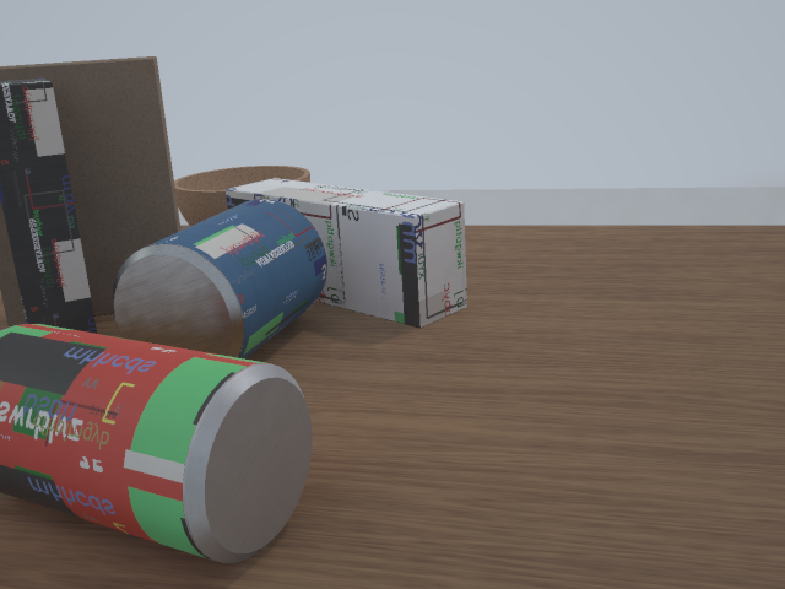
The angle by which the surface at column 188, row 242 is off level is 10 degrees.
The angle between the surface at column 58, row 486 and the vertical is 8 degrees.
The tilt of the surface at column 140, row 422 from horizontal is 48 degrees.
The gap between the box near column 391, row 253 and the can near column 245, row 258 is 17 mm.
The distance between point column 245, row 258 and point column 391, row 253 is 96 mm.
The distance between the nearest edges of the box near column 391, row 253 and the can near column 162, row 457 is 175 mm.
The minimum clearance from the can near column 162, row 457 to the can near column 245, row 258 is 58 mm.
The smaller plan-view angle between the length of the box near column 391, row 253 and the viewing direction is 47 degrees.
